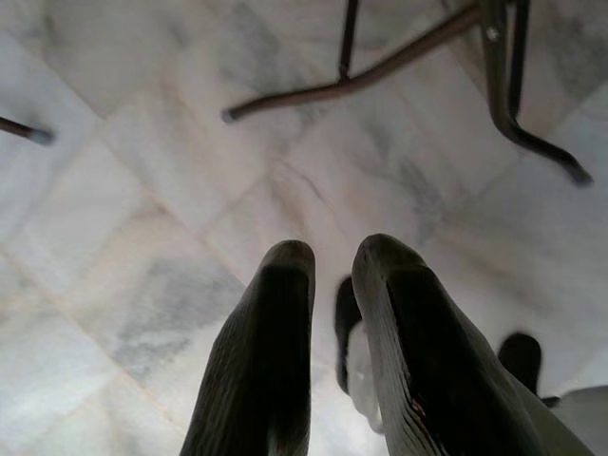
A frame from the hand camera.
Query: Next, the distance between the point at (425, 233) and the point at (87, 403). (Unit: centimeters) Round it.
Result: 66
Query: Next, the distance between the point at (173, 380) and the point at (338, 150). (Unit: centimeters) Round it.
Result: 50
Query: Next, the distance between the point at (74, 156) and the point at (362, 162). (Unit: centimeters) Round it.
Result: 53
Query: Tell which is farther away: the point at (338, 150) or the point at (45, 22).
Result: point at (45, 22)
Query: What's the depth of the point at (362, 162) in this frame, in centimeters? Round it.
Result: 69
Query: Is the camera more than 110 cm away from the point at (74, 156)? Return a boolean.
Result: false
